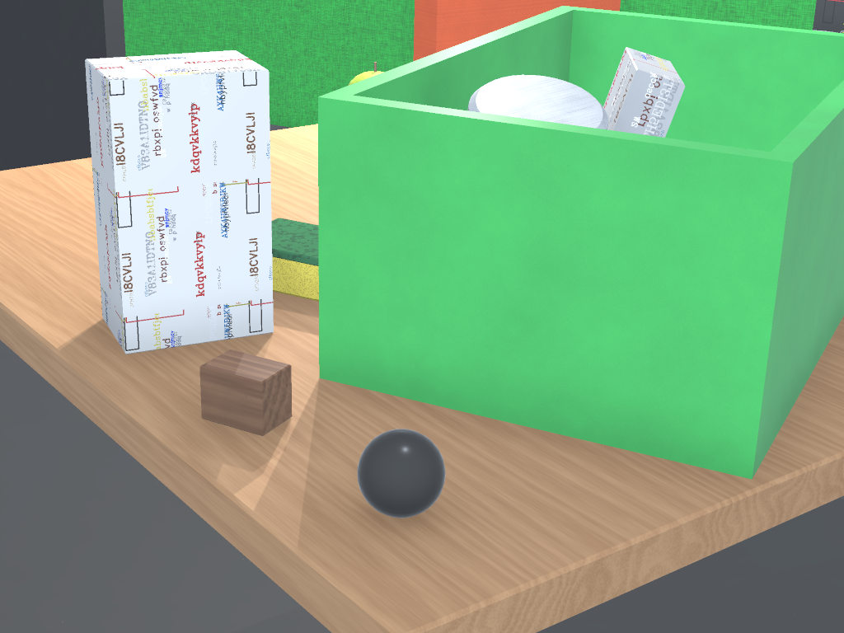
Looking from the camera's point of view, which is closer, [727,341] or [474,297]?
[727,341]

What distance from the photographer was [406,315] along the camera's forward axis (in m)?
0.767

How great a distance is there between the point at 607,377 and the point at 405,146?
16.5cm

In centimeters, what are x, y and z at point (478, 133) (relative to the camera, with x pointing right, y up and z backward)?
(3.0, 9.6, -71.0)

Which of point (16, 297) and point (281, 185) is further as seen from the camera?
point (281, 185)

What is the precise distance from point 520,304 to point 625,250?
0.069m

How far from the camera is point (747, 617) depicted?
5.518ft

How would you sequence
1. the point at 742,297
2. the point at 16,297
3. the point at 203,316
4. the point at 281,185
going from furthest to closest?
1. the point at 281,185
2. the point at 16,297
3. the point at 203,316
4. the point at 742,297

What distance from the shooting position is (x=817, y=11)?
1.273 metres

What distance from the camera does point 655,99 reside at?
839 mm

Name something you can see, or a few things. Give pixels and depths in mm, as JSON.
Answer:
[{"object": "ball", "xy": [400, 473], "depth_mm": 636}]

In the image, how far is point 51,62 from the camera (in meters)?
2.273

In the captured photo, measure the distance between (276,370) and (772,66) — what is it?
1.551 feet

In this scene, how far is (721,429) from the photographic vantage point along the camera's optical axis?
703 millimetres

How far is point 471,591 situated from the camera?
1.975ft

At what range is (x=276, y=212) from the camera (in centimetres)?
111.0

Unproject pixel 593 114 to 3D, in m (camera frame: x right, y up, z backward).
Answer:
(0.103, 0.121, -0.812)

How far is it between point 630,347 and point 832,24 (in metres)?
0.685
